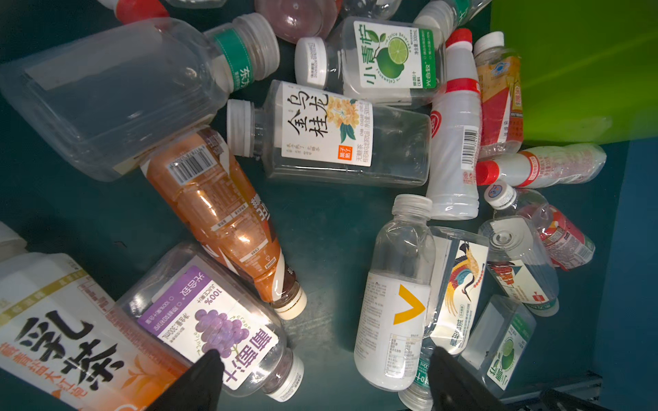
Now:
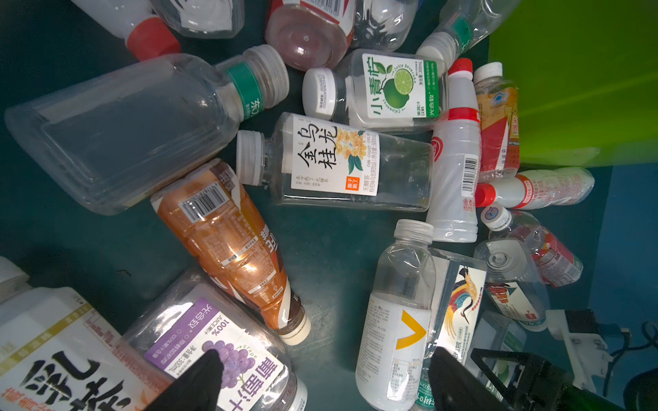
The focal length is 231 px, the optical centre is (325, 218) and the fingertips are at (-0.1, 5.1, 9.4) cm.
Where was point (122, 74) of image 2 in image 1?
[106, 35]
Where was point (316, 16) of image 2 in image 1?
out of view
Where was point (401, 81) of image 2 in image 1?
[396, 50]
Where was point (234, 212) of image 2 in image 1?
[223, 177]
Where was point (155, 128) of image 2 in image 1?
[141, 89]
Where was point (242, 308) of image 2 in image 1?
[236, 280]
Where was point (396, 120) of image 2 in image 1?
[391, 90]
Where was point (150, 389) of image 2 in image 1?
[144, 355]
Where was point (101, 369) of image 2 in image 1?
[95, 331]
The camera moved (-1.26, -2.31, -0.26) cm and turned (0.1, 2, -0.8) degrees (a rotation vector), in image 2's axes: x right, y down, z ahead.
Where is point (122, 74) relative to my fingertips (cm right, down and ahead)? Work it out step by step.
Match in image 1: (106, 35)
Lens distortion: small
Corrected for the turn = (106, 35) rotated by (-0.1, -2, 0.8) degrees = (93, 26)
Shift in y = 26 - 74 = -48 px
Pixels from centre = 26 - 218 = -192 px
Depth = (focal length * move down - pixels from centre * move ahead) / shift = (231 * (-2.31) - (-192) * (-0.26)) / (-48) = (-533.61 - 49.92) / (-48) = -583.53 / (-48) = 12.2 cm
Right of the camera ≈ -10.8 cm
Down from the camera ≈ -7.2 cm
From the fingertips = (right, down, depth) - fingertips = (-10.8, -7.2, 12.2) - (-0.1, 5.1, 9.4) = (-10.7, -12.3, 2.8) cm
Between the fingers? no
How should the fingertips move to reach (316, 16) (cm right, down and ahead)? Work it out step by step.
Match in image 1: out of view, so can't triangulate
Depth by eye ≈ 16.2 cm
Right of the camera ≈ -0.7 cm
Down from the camera ≈ -13.3 cm
From the fingertips = (right, down, depth) - fingertips = (-0.7, -13.3, 16.2) - (-0.1, 5.1, 9.4) = (-0.6, -18.4, 6.8) cm
Between the fingers? no
